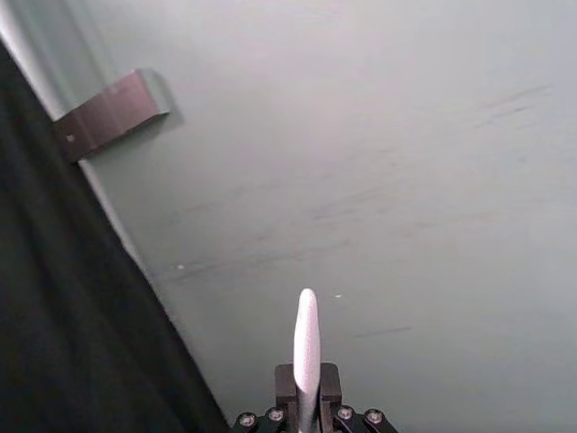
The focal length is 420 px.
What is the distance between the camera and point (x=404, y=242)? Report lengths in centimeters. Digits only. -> 72.0
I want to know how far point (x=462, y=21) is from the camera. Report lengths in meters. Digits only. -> 0.579
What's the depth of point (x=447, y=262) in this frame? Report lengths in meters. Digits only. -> 0.705
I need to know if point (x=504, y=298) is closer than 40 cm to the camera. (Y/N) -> N.
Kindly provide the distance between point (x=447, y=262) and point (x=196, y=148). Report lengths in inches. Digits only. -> 19.3
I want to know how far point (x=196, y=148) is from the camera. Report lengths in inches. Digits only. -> 31.2
